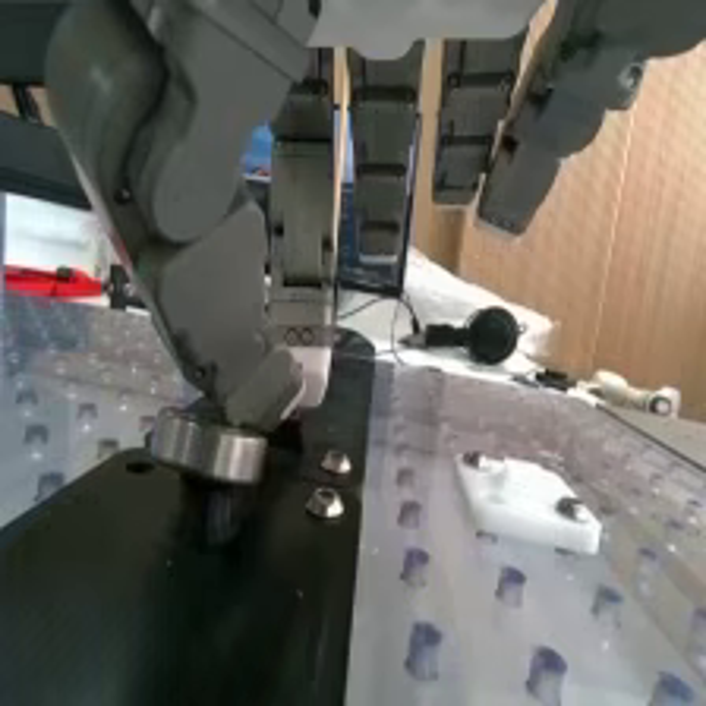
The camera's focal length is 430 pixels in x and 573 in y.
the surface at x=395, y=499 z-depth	14.0 cm
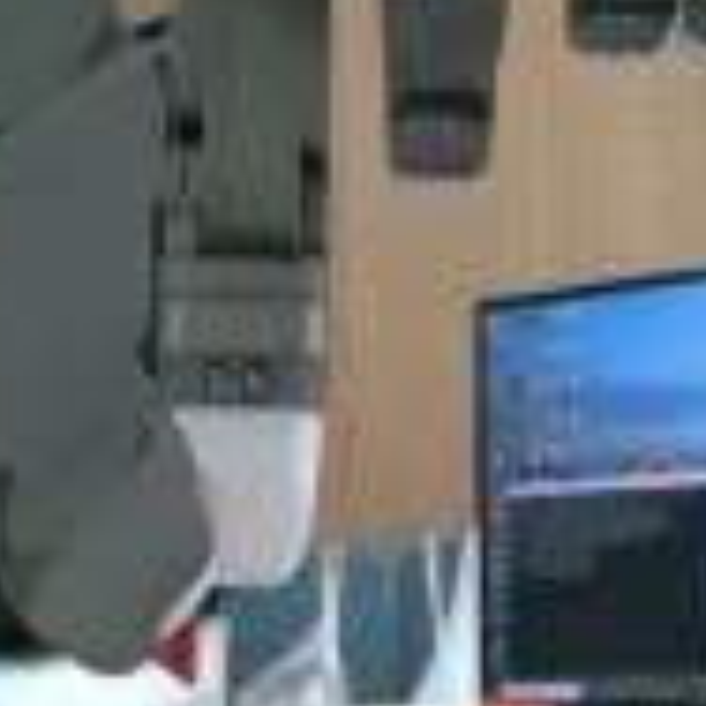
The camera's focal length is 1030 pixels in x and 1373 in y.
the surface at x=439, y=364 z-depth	276.8 cm
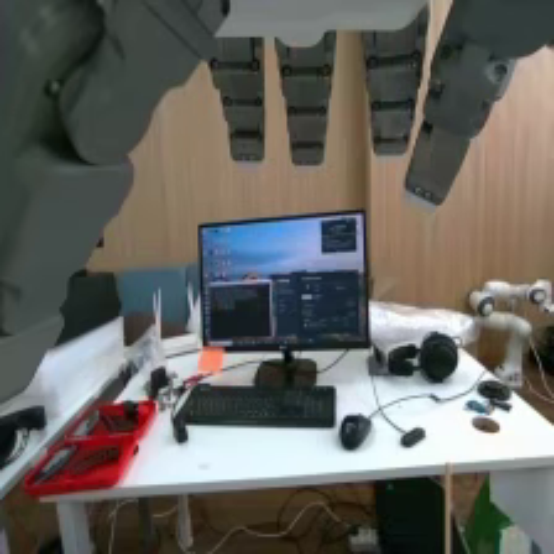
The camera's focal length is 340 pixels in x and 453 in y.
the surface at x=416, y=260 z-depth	256.7 cm
